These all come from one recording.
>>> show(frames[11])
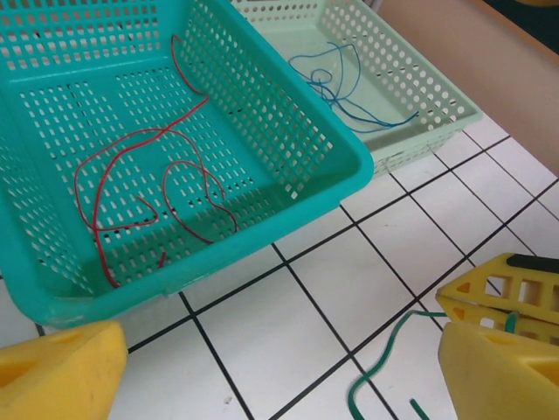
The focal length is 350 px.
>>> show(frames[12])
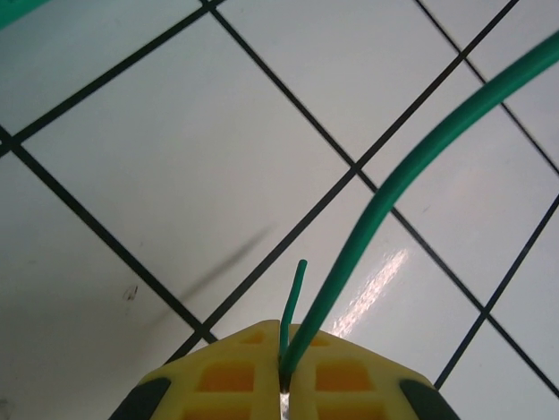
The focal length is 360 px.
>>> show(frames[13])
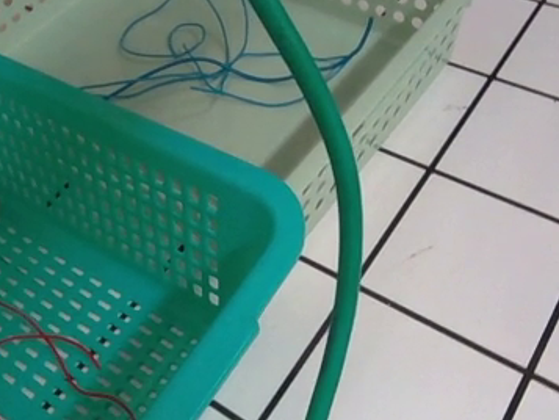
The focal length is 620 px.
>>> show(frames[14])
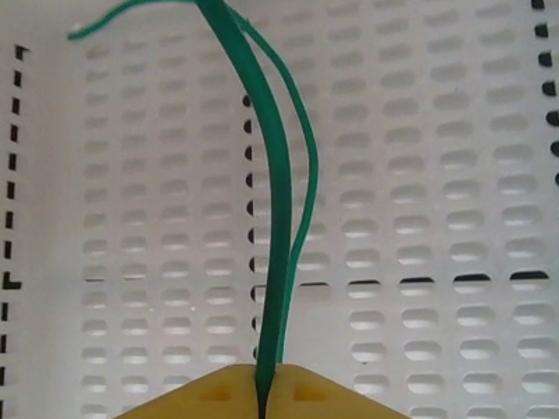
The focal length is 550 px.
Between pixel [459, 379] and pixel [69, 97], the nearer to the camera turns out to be pixel [459, 379].
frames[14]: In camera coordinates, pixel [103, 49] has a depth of 207 mm.
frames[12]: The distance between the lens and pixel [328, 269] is 158 mm.
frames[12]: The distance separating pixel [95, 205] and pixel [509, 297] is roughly 204 mm.
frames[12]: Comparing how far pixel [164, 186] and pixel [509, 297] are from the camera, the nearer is pixel [164, 186].
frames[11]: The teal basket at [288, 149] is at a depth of 347 mm.
